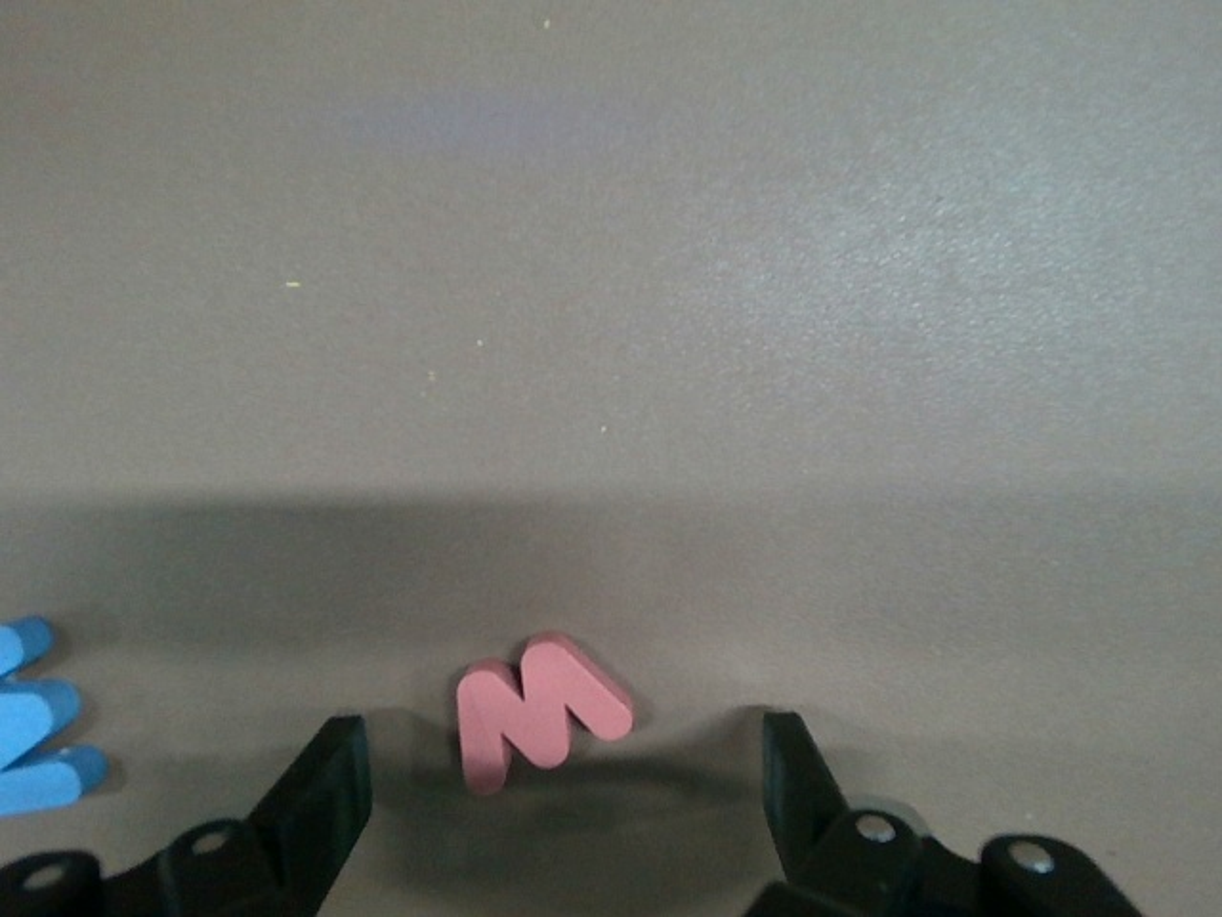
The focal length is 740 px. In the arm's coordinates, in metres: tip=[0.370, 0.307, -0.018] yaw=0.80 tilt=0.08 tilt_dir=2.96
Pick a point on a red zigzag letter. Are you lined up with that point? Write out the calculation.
Red zigzag letter: pixel (562, 682)
Going straight down, the gripper lands at: (566, 730)
Gap right in the image ≈ 0.001 m
Gap up in the image ≈ 0.016 m
Image right, in the arm's axes = (cos(yaw), sin(yaw)) = (cos(0.80), sin(0.80)) = (0.697, 0.717)
Image up, in the arm's axes = (-sin(yaw), cos(yaw)) = (-0.717, 0.697)
Move = gap right · image right + gap up · image up = 0.001 · (0.697, 0.717) + 0.016 · (-0.717, 0.697) = (-0.011, 0.012) m
Goal = tip + move = (0.370, 0.307) + (-0.011, 0.012) = (0.359, 0.319) m
Distance to move = √((-0.011)² + 0.012²) = 0.016 m
Lined up (within 0.02 m)? 0.016 < 0.02, so yes
